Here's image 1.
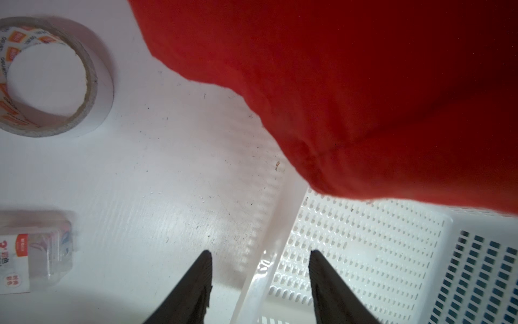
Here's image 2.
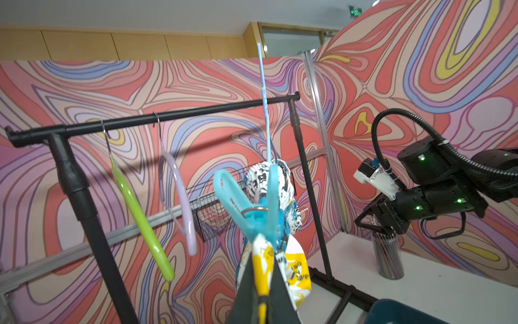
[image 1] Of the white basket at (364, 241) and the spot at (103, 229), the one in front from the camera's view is the spot at (103, 229).
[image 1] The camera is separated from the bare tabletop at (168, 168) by 19.5 cm.
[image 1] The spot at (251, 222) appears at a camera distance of 21.7 cm.
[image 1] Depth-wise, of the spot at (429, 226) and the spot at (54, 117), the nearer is the spot at (54, 117).
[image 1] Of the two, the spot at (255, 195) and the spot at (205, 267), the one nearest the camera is the spot at (205, 267).
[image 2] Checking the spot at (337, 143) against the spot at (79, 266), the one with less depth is the spot at (79, 266).
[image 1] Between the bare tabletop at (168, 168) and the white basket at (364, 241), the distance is 26.8 cm.
